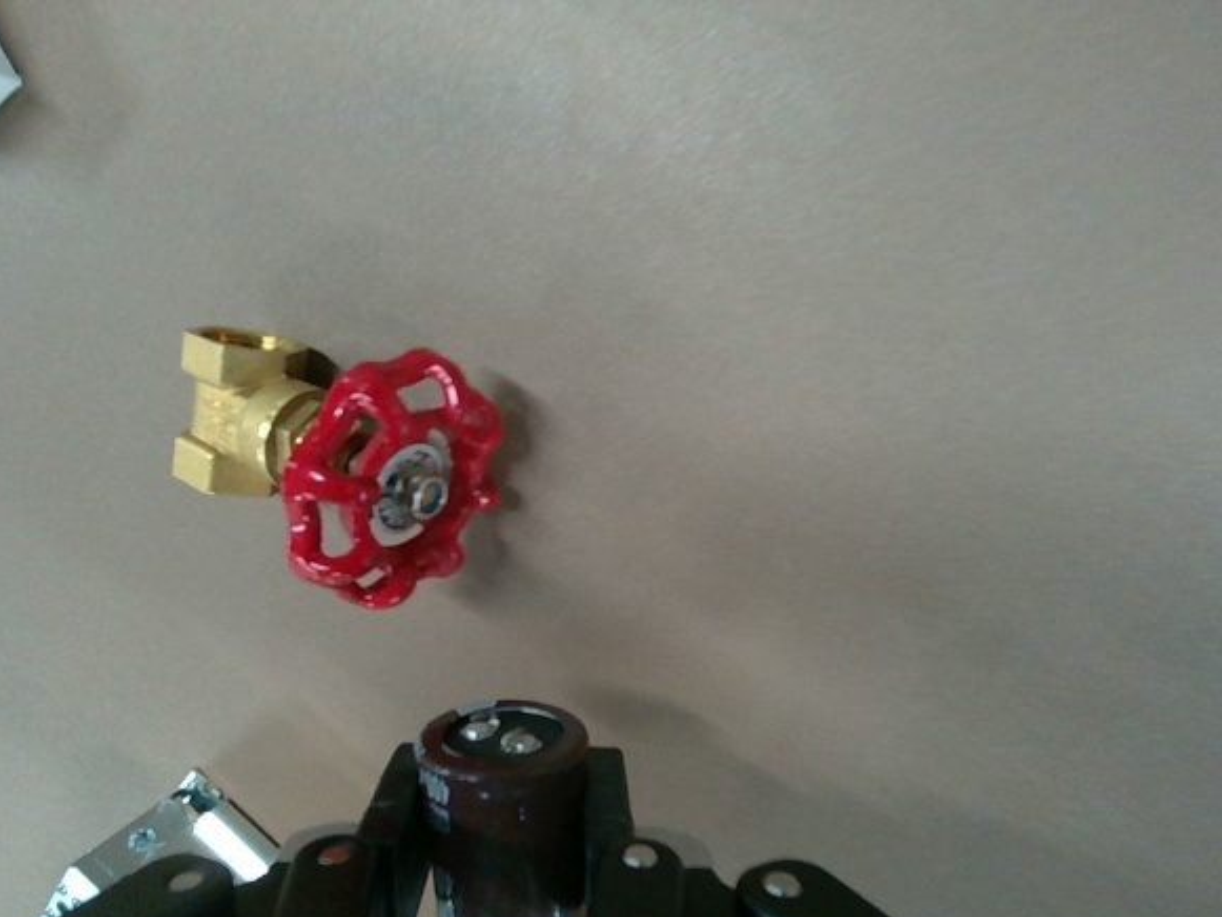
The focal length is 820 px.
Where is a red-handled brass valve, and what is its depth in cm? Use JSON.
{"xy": [385, 478], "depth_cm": 14.7}
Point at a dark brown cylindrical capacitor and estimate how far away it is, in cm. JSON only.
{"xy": [501, 762], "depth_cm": 13.8}
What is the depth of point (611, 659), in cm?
18.3
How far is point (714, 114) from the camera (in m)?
0.15
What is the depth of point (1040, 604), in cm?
15.2
